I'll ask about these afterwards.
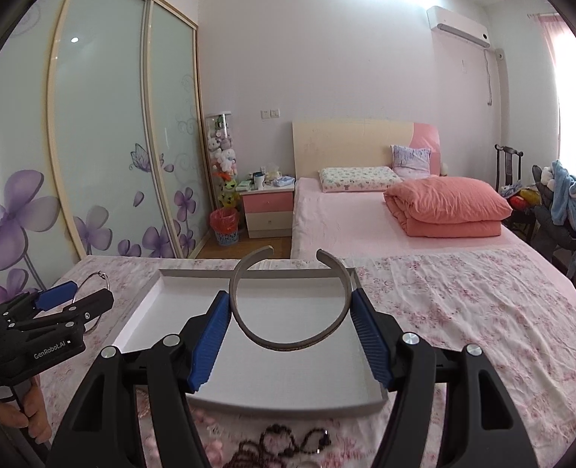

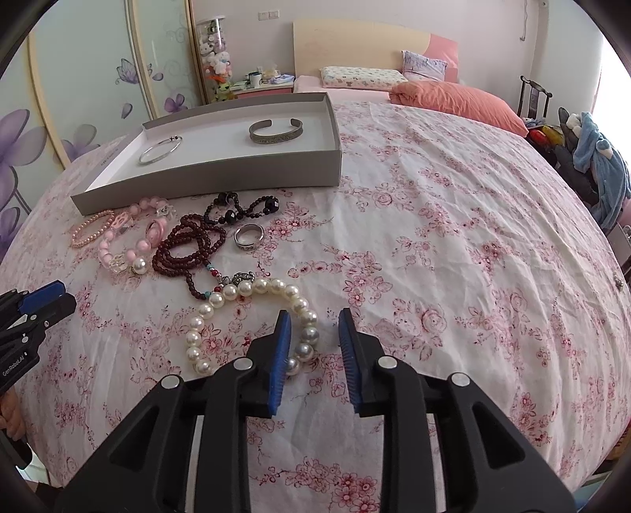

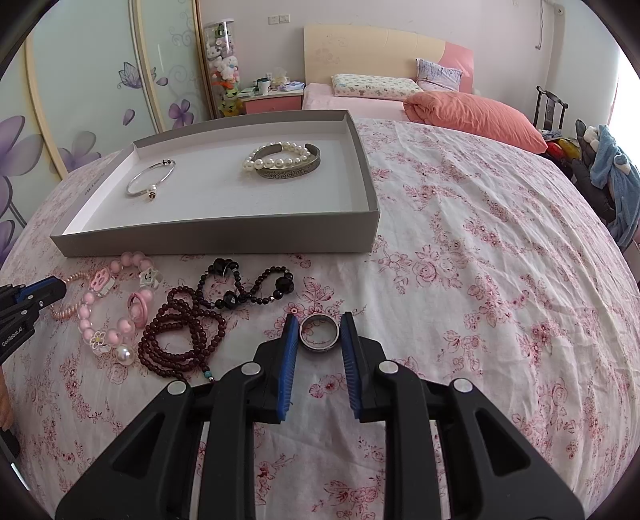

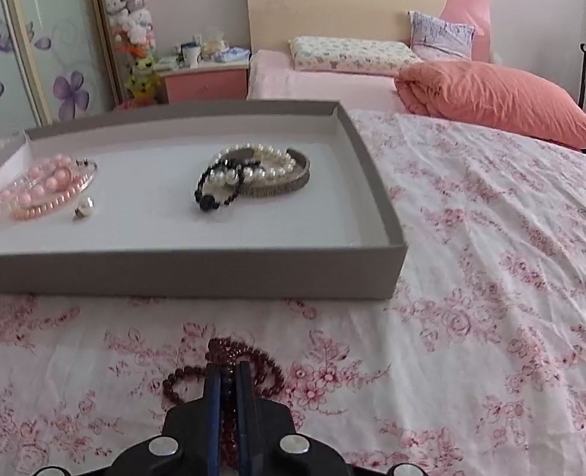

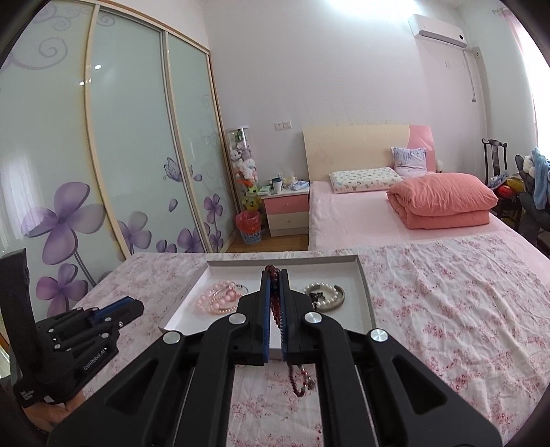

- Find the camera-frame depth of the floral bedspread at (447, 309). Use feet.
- Roughly 0.8 feet.
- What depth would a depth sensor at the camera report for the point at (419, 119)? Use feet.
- Roughly 5.7 feet.
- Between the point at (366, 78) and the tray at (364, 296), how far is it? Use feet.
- Roughly 7.6 feet.
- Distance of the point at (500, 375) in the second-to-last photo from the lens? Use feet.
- Roughly 0.5 feet.
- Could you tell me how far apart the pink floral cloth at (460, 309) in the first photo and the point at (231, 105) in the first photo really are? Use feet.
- Roughly 7.5 feet.
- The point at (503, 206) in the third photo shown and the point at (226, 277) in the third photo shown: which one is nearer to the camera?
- The point at (226, 277) in the third photo shown.
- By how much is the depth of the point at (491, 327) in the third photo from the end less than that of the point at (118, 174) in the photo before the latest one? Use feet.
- 0.5 feet.
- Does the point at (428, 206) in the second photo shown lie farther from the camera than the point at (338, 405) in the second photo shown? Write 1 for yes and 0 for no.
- 1
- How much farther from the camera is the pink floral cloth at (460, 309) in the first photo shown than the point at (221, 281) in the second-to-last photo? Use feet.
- 0.3 feet.
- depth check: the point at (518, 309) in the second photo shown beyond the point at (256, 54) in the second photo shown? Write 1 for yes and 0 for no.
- 0
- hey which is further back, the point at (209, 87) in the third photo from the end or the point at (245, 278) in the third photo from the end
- The point at (209, 87) in the third photo from the end.
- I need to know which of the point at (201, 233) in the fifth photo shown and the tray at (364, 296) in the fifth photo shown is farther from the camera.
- The point at (201, 233) in the fifth photo shown.
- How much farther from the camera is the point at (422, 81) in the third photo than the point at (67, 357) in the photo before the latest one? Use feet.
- 4.4 feet.
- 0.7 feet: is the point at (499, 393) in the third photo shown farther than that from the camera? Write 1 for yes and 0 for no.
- 0
